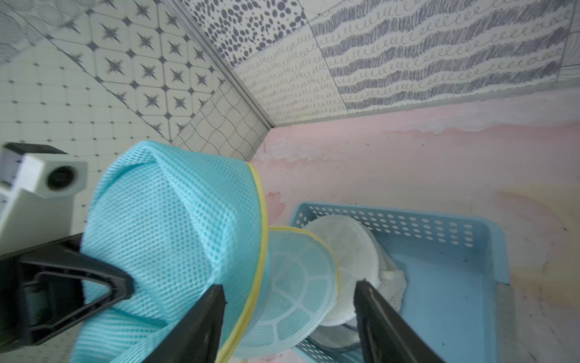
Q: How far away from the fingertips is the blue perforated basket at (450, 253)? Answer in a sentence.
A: The gap between the jaw tips and the blue perforated basket is about 32 cm.
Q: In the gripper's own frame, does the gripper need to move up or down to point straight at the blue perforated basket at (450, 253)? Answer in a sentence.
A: In gripper coordinates, the vertical direction toward the blue perforated basket at (450, 253) is down.
